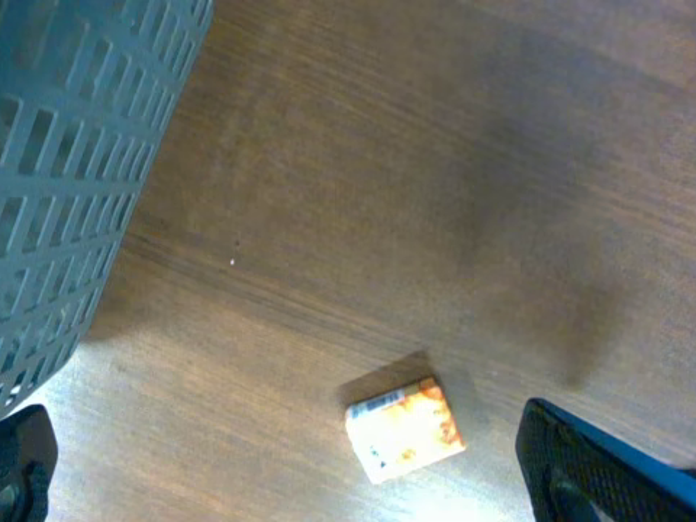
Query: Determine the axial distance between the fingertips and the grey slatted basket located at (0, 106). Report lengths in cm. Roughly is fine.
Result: Projected onto the approach axis, the distance from the fingertips to the grey slatted basket located at (0, 106) comes to 9 cm.
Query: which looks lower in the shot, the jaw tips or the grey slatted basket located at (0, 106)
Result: In the shot, the jaw tips appear lower than the grey slatted basket located at (0, 106).
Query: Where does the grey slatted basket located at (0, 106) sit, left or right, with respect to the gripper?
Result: Relative to my fingers, the grey slatted basket located at (0, 106) is on my left.
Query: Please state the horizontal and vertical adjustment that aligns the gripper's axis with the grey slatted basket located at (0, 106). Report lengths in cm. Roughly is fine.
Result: To line the gripper up with the grey slatted basket located at (0, 106) in its own frame, it should move 9 cm to the left and 5 cm up.
